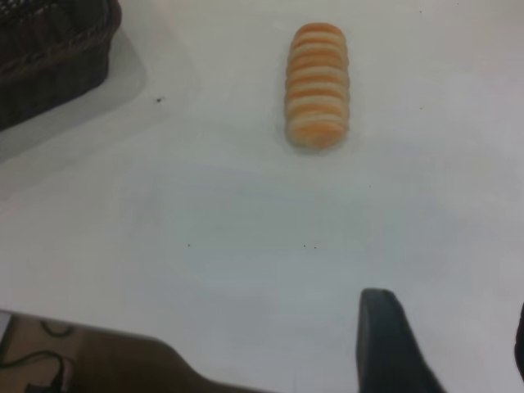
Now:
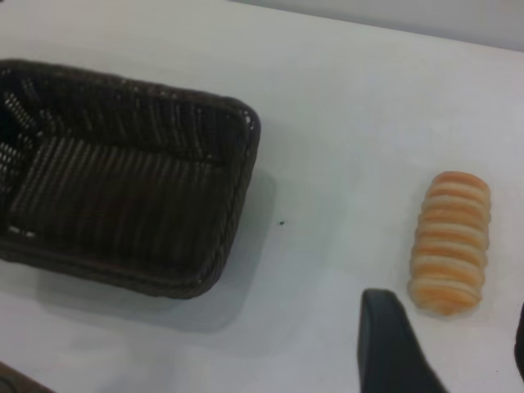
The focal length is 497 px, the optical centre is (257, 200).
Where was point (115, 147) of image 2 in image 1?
out of view
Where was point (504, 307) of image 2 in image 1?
[369, 136]
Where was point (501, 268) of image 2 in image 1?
[363, 105]
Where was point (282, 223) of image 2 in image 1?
[158, 100]
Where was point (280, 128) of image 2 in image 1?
[141, 12]
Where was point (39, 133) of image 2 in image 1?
out of view
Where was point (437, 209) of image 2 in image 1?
[301, 57]
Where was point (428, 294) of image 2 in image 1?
[303, 131]
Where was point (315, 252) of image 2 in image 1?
[197, 121]
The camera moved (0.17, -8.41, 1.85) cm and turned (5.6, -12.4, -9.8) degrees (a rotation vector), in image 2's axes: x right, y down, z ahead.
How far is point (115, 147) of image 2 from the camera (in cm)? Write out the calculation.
Match in image 1: out of view, so can't triangulate
Depth by eye: about 59.8 cm
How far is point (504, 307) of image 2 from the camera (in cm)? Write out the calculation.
Match in image 1: (369, 136)
Lens distortion: small
Without the rotation = (369, 136) rotated by (-5.6, 12.4, 9.8) degrees = (494, 213)
Disparity in y = 213 - 307 = -94 px
Pixels from centre = 213 - 200 = 13 px
Depth = (focal length * move down - pixels from centre * move ahead) / disparity = (497 * (-8.41) - 13 * 1.85) / (-94) = (-4179.77 - 24.05) / (-94) = -4203.82 / (-94) = 44.7 cm
